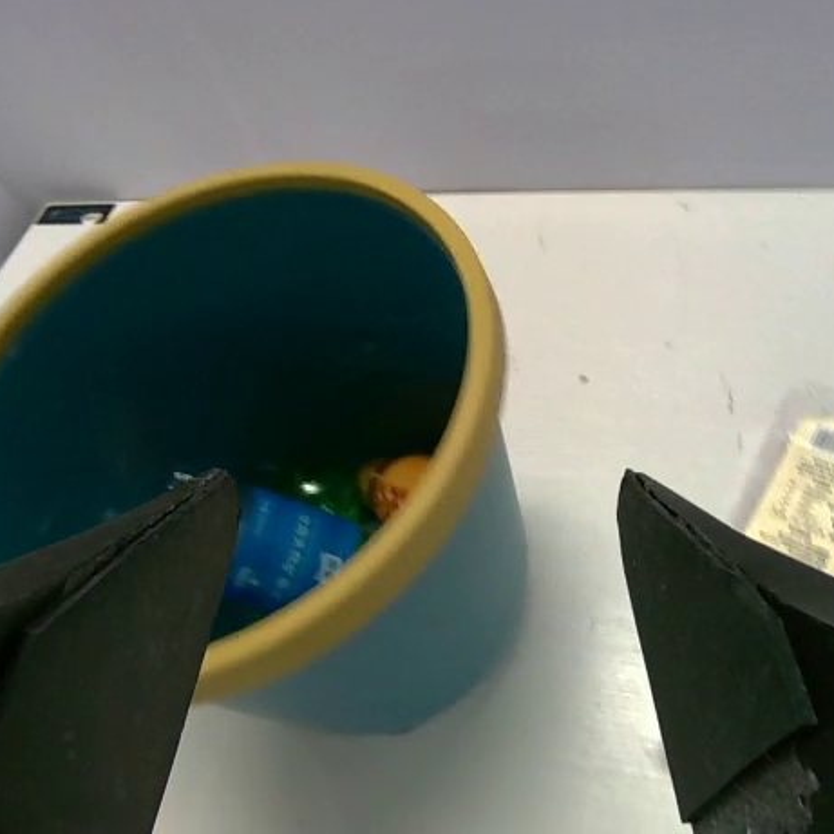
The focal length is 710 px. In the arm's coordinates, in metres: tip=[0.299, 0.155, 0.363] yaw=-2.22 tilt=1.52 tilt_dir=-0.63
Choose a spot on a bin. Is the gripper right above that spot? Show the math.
Bin: at (420, 653)
Going straight down, the gripper lands at: (580, 767)
Offset right in the image: about -0.058 m
Offset up in the image: about 0.027 m
Image right, in the arm's axes = (cos(yaw), sin(yaw)) = (cos(-2.22), sin(-2.22)) = (-0.605, -0.797)
Image up, in the arm's axes = (-sin(yaw), cos(yaw)) = (0.797, -0.605)
Move = offset right * image right + offset up * image up = -0.058 * (-0.605, -0.797) + 0.027 * (0.797, -0.605) = (0.057, 0.030) m
Goal = tip + move = (0.299, 0.155) + (0.057, 0.030) = (0.356, 0.185) m
Length of the move = sqrt(0.057^2 + 0.030^2) = 0.064 m
Lined up (within 0.02 m)? 0.064 >= 0.02, so no
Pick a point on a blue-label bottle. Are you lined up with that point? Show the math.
Blue-label bottle: at (284, 545)
Going straight down, the gripper lands at: (580, 767)
Offset right in the image: about -0.135 m
Offset up in the image: about 0.088 m
Image right, in the arm's axes = (cos(yaw), sin(yaw)) = (cos(-2.22), sin(-2.22)) = (-0.605, -0.797)
Image up, in the arm's axes = (-sin(yaw), cos(yaw)) = (0.797, -0.605)
Move = offset right * image right + offset up * image up = -0.135 * (-0.605, -0.797) + 0.088 * (0.797, -0.605) = (0.152, 0.054) m
Goal = tip + move = (0.299, 0.155) + (0.152, 0.054) = (0.451, 0.209) m
Length of the move = sqrt(0.152^2 + 0.054^2) = 0.161 m
Lined up (within 0.02 m)? 0.161 >= 0.02, so no
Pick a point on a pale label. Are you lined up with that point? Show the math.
Pale label: at (827, 482)
Going straight down, the gripper lands at: (580, 767)
Offset right in the image: about 0.157 m
Offset up in the image: about 0.127 m
Image right, in the arm's axes = (cos(yaw), sin(yaw)) = (cos(-2.22), sin(-2.22)) = (-0.605, -0.797)
Image up, in the arm's axes = (-sin(yaw), cos(yaw)) = (0.797, -0.605)
Move = offset right * image right + offset up * image up = 0.157 * (-0.605, -0.797) + 0.127 * (0.797, -0.605) = (0.006, -0.202) m
Goal = tip + move = (0.299, 0.155) + (0.006, -0.202) = (0.305, -0.047) m
Length of the move = sqrt(0.006^2 + (-0.202)^2) = 0.202 m
Lined up (within 0.02 m)? 0.202 >= 0.02, so no
